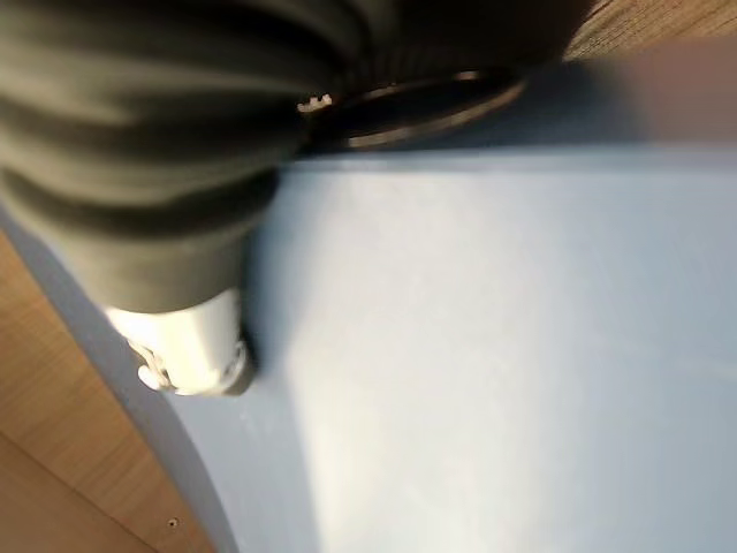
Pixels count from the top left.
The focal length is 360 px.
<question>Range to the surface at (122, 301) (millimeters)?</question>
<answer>89 mm or so.</answer>
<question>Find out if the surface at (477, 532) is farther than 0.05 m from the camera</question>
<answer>Yes.</answer>
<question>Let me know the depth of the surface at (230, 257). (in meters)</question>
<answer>0.091 m, roughly.</answer>
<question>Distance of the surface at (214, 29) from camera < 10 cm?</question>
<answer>Yes.</answer>
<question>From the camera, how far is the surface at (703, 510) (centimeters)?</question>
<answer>5.8 cm.</answer>
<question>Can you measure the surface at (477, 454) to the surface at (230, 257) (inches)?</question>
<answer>About 2.9 in.</answer>
